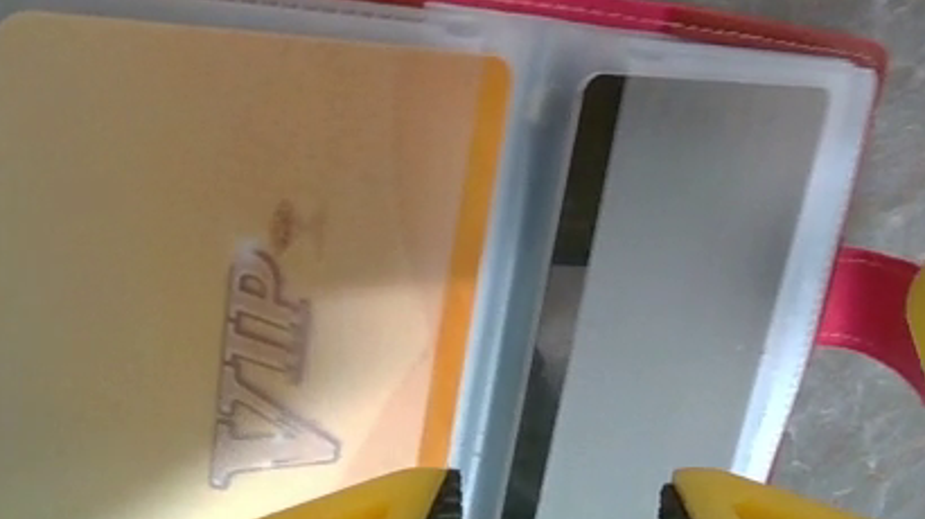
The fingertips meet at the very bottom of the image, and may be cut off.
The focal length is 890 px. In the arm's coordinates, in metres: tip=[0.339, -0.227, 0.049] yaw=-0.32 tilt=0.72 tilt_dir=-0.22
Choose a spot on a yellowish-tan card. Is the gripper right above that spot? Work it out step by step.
Yellowish-tan card: pixel (235, 217)
Spot straight below the gripper: (423, 396)
Gap right in the picture ≈ -0.020 m
Gap up in the picture ≈ 0.030 m
Picture right, in the arm's axes = (cos(yaw), sin(yaw)) = (cos(-0.32), sin(-0.32)) = (0.949, -0.315)
Picture up, in the arm's axes = (-sin(yaw), cos(yaw)) = (0.315, 0.949)
Move = gap right × picture right + gap up × picture up = -0.020 × (0.949, -0.315) + 0.030 × (0.315, 0.949) = (-0.010, 0.035) m
New position = tip + move = (0.339, -0.227) + (-0.010, 0.035) = (0.329, -0.192) m
Distance to move = √((-0.010)² + 0.035²) = 0.036 m
Lined up (within 0.02 m)? 0.036 ≥ 0.02, so no
